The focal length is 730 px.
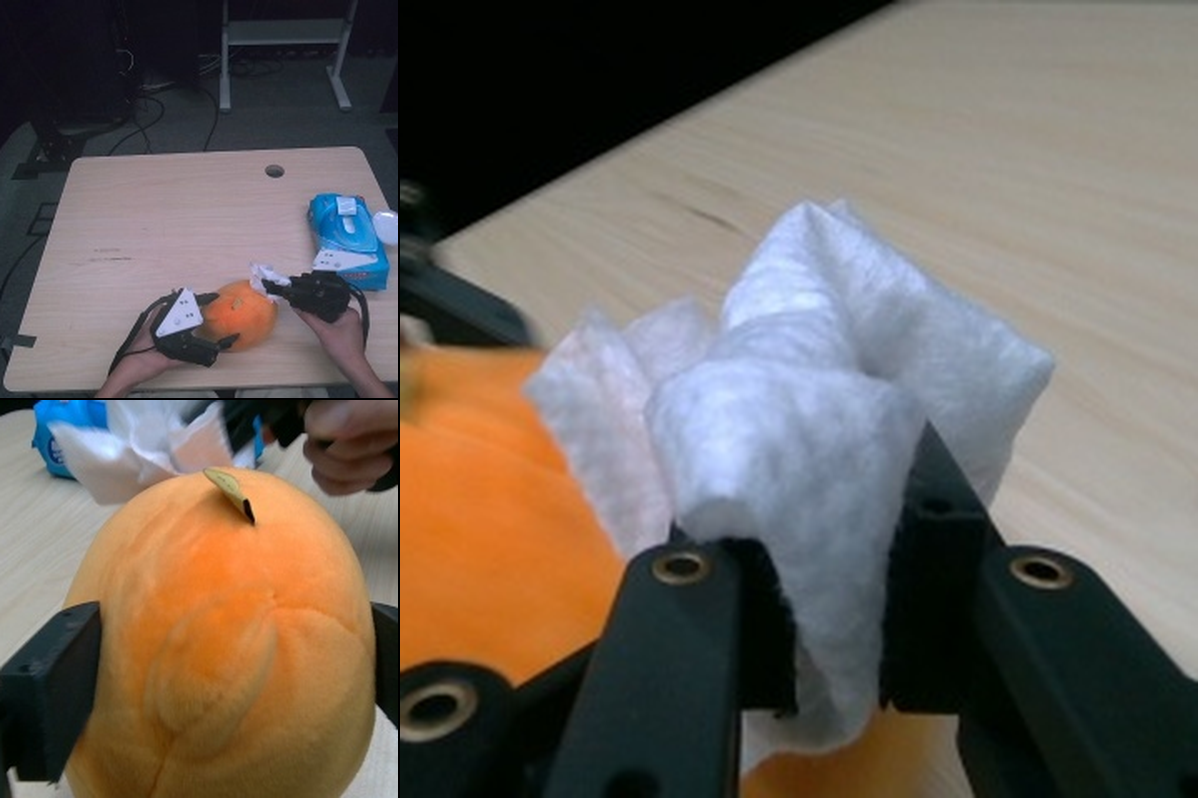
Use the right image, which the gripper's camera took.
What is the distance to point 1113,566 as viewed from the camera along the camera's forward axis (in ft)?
0.63

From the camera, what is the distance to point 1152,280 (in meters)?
0.28

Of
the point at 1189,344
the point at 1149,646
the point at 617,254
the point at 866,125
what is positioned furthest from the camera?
the point at 866,125

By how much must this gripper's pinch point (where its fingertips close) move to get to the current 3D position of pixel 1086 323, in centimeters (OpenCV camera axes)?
(10.2, -3.3, 15.3)

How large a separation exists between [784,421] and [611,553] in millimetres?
41

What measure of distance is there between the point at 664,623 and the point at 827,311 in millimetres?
45

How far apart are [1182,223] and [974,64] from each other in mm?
247

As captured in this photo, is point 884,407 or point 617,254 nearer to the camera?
point 884,407

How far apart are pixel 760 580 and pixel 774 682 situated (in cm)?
1.3

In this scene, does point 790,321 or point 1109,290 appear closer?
point 790,321

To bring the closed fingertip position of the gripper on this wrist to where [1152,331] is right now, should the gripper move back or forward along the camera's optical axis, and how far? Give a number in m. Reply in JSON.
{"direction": "forward", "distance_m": 0.142}

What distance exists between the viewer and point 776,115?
1.682 feet

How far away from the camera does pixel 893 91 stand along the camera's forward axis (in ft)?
1.60

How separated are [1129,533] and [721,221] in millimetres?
280

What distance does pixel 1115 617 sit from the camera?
65mm

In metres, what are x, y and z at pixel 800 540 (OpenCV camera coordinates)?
(0.000, 0.014, 0.073)

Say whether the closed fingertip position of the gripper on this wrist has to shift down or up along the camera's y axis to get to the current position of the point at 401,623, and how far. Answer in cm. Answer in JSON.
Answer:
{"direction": "down", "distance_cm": 2.4}

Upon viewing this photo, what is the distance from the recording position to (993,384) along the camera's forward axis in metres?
0.10

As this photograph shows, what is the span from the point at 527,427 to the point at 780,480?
6.0 centimetres

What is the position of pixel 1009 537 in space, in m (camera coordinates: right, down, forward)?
(0.058, 0.039, 0.207)

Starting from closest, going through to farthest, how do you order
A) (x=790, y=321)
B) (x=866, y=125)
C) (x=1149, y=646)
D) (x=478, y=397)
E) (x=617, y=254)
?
(x=1149, y=646), (x=790, y=321), (x=478, y=397), (x=617, y=254), (x=866, y=125)

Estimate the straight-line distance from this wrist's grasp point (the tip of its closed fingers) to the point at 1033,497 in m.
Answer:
0.12

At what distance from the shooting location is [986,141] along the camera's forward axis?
398 mm

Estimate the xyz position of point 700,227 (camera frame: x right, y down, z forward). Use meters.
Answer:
(-0.056, -0.096, 0.405)

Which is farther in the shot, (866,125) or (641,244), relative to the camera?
(866,125)

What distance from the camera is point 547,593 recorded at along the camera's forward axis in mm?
97

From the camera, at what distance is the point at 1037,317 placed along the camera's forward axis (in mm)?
276
